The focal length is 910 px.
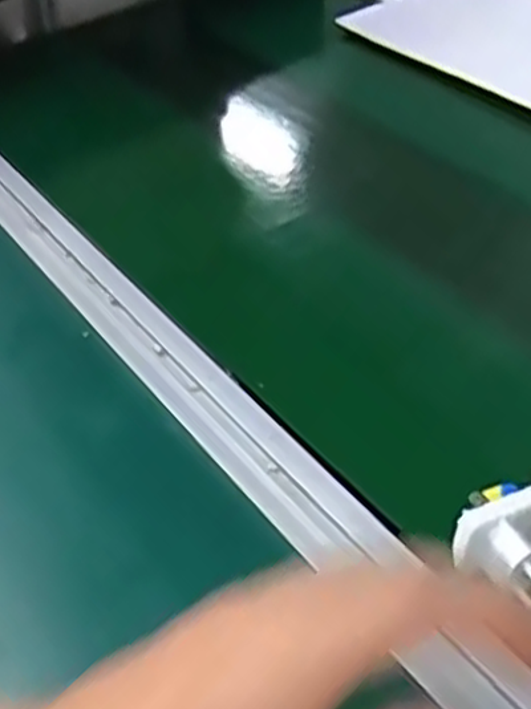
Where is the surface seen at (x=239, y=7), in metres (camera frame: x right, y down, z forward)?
(-0.030, -0.380, 1.005)

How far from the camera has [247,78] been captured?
1070 mm

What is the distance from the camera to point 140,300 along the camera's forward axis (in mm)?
590

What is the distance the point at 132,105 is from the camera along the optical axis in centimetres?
118.7

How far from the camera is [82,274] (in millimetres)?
602

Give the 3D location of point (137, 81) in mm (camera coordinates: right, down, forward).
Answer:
(-172, -363, 1207)

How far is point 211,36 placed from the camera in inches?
40.64

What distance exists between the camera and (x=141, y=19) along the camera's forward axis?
1.189 meters

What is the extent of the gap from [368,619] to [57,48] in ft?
3.342

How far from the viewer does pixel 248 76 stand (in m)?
1.071

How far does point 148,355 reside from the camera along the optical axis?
538 mm

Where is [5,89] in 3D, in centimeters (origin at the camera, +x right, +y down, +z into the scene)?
(-28.0, -28.6, 96.3)

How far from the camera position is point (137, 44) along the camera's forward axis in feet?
3.908

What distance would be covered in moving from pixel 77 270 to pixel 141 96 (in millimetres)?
670
